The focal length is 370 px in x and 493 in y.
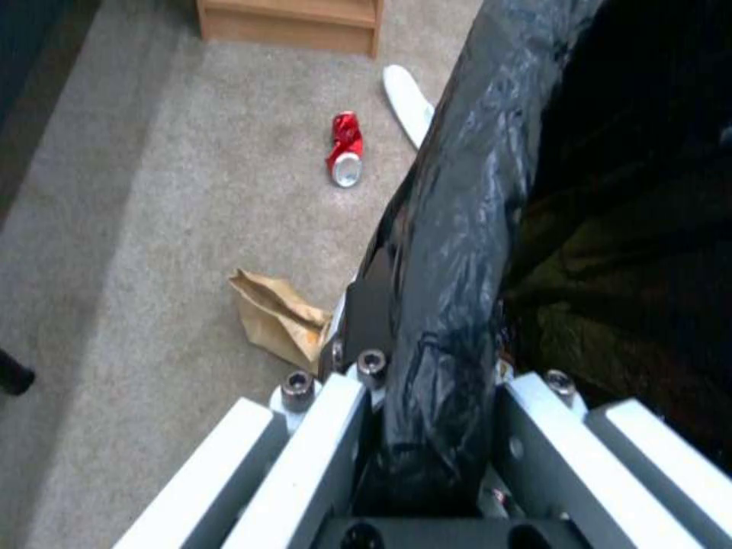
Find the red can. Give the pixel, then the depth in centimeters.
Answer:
[344, 147], 68.6 centimeters

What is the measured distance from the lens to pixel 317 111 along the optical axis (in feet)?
2.532

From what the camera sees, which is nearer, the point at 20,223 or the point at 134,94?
the point at 20,223

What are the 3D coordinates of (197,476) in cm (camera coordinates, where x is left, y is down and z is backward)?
(3.2, 2.9, -7.1)

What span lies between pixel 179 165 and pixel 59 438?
1.187 ft

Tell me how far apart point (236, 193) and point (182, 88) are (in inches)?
9.41

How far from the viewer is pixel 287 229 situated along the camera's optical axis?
24.89 inches

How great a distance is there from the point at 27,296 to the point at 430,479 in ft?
2.149

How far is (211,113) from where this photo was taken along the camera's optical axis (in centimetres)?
72.3

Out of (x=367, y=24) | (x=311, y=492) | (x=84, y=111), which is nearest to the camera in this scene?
(x=311, y=492)

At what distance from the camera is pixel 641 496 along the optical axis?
0.064 meters

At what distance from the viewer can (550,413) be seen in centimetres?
8.0

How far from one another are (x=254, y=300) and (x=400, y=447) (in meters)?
0.459

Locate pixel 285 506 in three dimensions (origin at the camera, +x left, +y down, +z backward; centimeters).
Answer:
(1.4, 3.0, -6.5)

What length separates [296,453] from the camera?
7.4 cm

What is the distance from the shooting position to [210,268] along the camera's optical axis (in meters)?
0.579

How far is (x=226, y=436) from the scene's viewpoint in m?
0.080

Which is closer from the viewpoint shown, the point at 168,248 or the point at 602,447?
the point at 602,447
